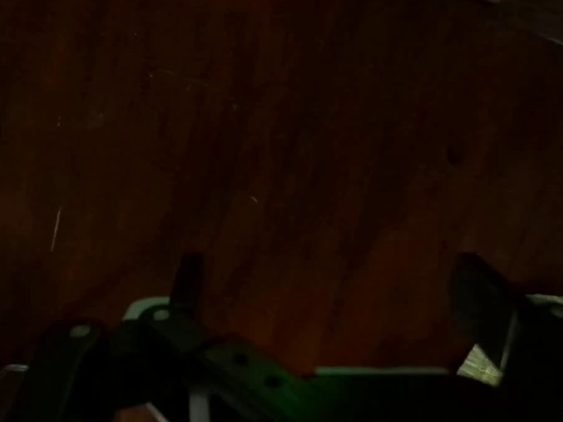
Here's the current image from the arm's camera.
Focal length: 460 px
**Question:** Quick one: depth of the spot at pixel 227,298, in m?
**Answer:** 0.383 metres.

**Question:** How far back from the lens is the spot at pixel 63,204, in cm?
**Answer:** 33.7 centimetres.

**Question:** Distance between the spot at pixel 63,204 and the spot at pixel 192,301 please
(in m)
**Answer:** 0.256 metres.

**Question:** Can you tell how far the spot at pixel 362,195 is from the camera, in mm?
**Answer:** 389 millimetres.

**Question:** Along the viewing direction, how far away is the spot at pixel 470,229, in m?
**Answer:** 0.417 metres.

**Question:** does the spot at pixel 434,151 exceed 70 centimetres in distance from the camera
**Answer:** No.

